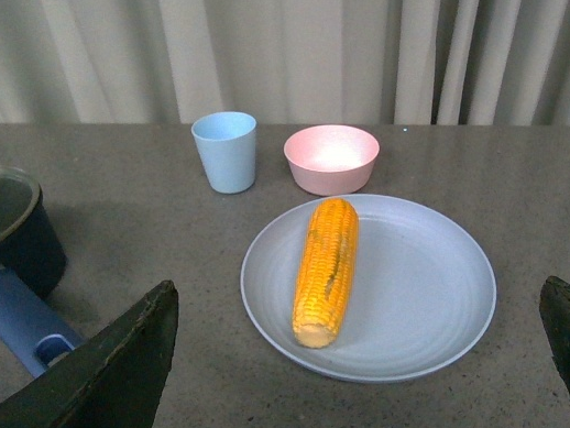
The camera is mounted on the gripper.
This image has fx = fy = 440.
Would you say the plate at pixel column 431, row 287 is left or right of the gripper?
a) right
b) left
a
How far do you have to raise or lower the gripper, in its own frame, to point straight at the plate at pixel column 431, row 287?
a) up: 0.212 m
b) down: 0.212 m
b
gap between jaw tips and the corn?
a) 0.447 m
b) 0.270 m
b
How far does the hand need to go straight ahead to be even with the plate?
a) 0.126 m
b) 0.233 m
b
